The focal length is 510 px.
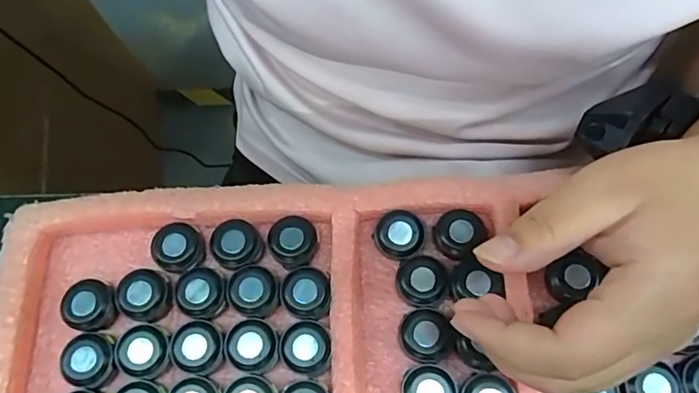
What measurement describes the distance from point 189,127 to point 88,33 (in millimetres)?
275

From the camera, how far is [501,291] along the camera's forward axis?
28.3 cm

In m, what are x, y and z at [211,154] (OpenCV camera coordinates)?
(-0.304, -0.090, 1.135)

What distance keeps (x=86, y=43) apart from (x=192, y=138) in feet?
0.927

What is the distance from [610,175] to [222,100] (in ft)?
3.651

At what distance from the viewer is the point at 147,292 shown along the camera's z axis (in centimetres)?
29.0

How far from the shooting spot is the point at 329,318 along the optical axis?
28.4cm

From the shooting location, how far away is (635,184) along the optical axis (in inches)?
7.21

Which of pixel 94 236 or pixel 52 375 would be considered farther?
pixel 94 236

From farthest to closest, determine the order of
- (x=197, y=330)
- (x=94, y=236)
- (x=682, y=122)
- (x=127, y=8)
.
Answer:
(x=127, y=8)
(x=94, y=236)
(x=197, y=330)
(x=682, y=122)

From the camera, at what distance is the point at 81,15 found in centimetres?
90.1

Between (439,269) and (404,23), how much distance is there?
0.134 metres

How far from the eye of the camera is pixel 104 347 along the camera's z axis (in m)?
0.284

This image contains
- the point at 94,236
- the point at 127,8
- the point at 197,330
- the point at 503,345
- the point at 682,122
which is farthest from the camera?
the point at 127,8

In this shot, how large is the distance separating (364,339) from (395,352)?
19 millimetres

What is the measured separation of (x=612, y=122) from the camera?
261mm

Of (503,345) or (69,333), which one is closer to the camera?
(503,345)

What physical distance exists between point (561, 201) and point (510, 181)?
0.117 metres

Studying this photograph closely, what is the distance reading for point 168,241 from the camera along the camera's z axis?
11.82 inches

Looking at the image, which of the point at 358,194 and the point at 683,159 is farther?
the point at 358,194

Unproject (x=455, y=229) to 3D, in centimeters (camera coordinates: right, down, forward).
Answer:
(6.2, 1.9, 29.8)

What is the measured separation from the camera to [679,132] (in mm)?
250

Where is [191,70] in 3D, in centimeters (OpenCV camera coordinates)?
(-43.5, -34.5, 142.9)
